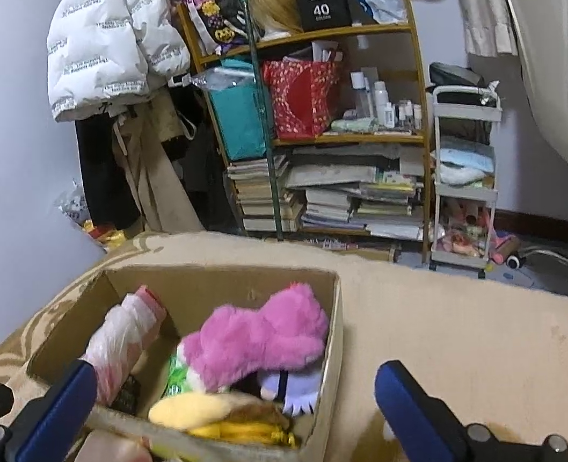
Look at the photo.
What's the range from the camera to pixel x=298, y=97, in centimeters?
93.7 cm
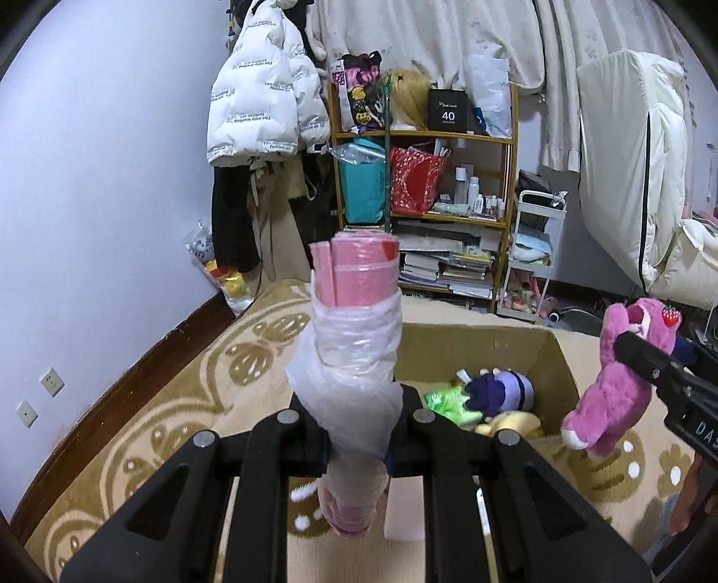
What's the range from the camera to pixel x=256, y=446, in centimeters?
6.2 cm
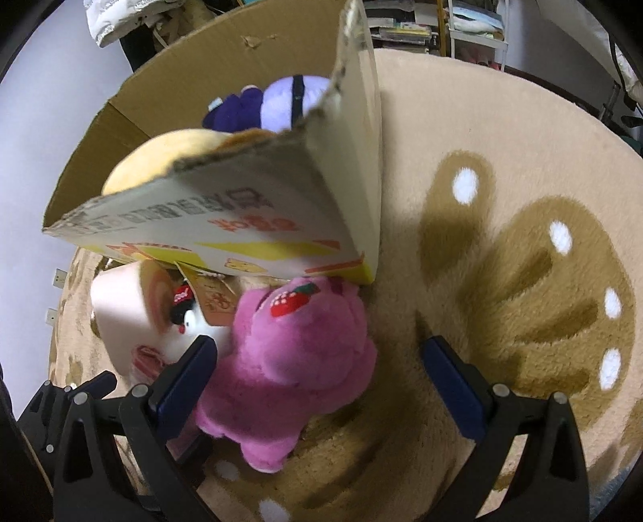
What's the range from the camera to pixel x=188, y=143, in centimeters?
6.5 cm
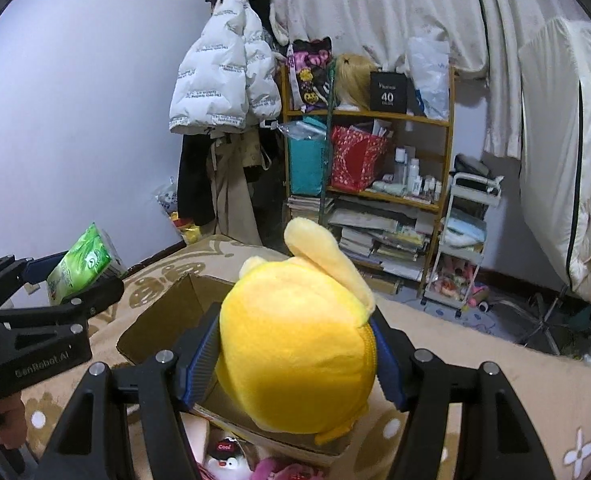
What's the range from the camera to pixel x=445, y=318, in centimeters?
86.3 cm
